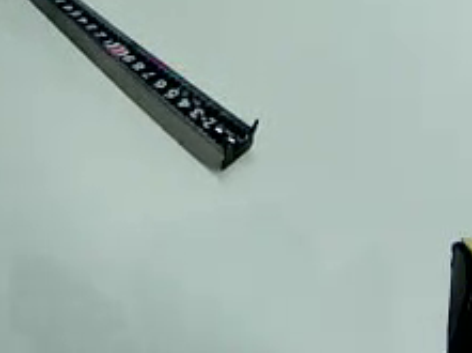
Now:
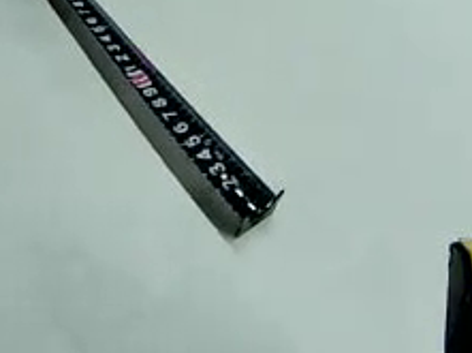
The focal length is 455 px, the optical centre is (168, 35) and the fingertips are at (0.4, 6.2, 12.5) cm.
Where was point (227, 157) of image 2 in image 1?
[204, 102]
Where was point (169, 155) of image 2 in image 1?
[153, 108]
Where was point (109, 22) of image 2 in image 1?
[85, 7]
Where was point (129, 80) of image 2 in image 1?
[108, 52]
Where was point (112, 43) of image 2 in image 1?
[89, 24]
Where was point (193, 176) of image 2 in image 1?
[176, 123]
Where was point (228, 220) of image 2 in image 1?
[211, 155]
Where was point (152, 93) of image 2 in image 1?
[131, 59]
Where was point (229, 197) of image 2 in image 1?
[210, 134]
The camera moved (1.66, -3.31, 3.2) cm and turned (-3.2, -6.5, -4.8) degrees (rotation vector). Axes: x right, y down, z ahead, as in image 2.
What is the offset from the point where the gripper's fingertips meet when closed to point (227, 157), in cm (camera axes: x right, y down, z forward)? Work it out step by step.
Same point in image 1: (204, 102)
Lens distortion: small
With the camera's turn undone = (204, 102) rotated by (3.2, 6.5, 4.8) degrees = (251, 82)
Disparity in y = 82 - 157 = -75 px
Pixels from centre = 82 - 35 = 47 px
Depth = (focal length * move down - pixels from centre * move ahead) / disparity = (455 * (-3.31) - 47 * 3.2) / (-75) = (-1506.05 - 150.4) / (-75) = -1656.45 / (-75) = 22.1 cm
Right of the camera ≈ 3.0 cm
Down from the camera ≈ 6.1 cm
From the fingertips = (right, down, depth) - fingertips = (3.0, 6.1, 22.1) - (0.4, 6.2, 12.5) = (2.6, -0.1, 9.6) cm
Would closing now pinch that exact spot? no
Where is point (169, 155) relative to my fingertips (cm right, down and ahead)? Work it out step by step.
Same point in image 1: (153, 108)
Lens distortion: small
With the camera's turn undone = (153, 108) rotated by (3.2, 6.5, 4.8) degrees = (200, 83)
Disparity in y = 83 - 155 = -72 px
Pixels from centre = 83 - 35 = 48 px
Depth = (focal length * move down - pixels from centre * move ahead) / disparity = (455 * (-3.31) - 48 * 3.2) / (-72) = (-1506.05 - 153.6) / (-72) = -1659.65 / (-72) = 23.1 cm
Right of the camera = (x - centre x) * depth / focal length = (169 - 168) * 23.1 / 455 = 0.1 cm
Down from the camera = (y - centre y) * depth / focal length = (155 - 35) * 23.1 / 455 = 6.1 cm
From the fingertips = (right, down, depth) - fingertips = (0.1, 6.1, 23.1) - (0.4, 6.2, 12.5) = (-0.3, -0.1, 10.6) cm
Would closing now pinch that exact spot? no
